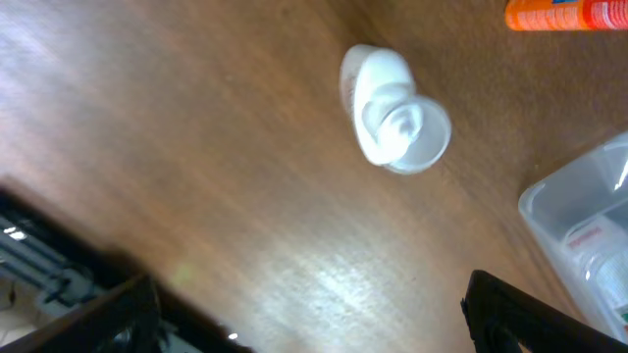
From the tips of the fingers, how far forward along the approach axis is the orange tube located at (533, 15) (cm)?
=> Around 16.2cm
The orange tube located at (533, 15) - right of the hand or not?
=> Yes
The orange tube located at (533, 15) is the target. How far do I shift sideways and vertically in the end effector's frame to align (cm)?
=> Right by 14.4cm, up by 7.7cm
